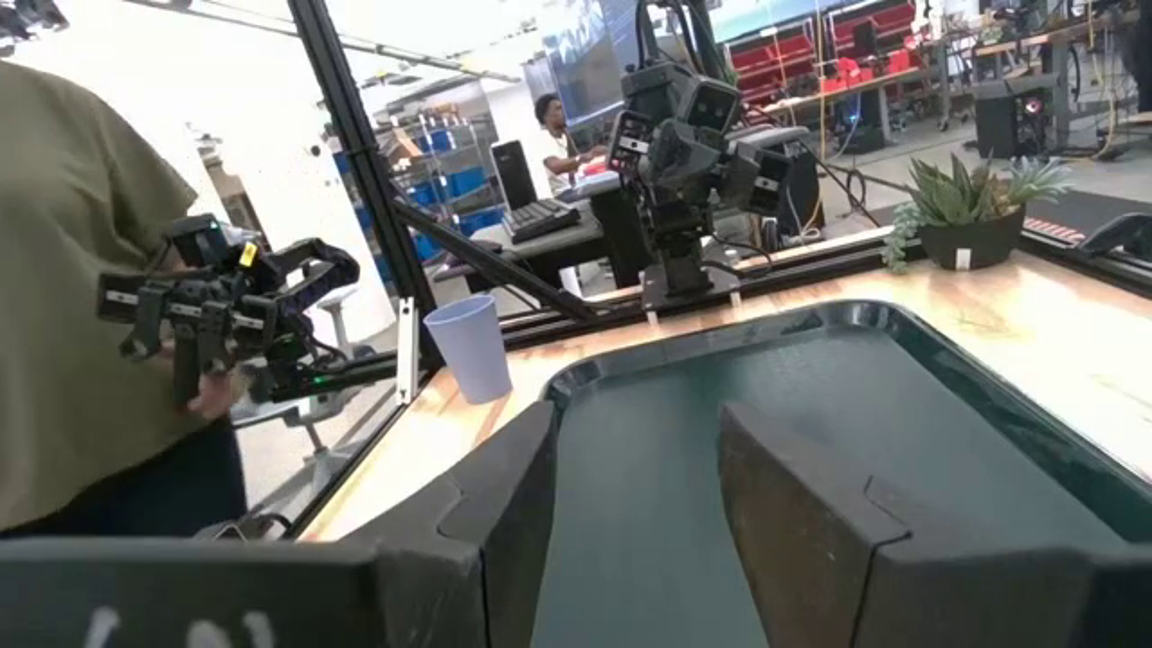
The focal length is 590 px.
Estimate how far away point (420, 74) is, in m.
4.625
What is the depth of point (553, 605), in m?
0.355
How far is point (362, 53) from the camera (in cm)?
454.1
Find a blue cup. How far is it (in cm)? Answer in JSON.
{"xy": [461, 324], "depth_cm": 68.4}
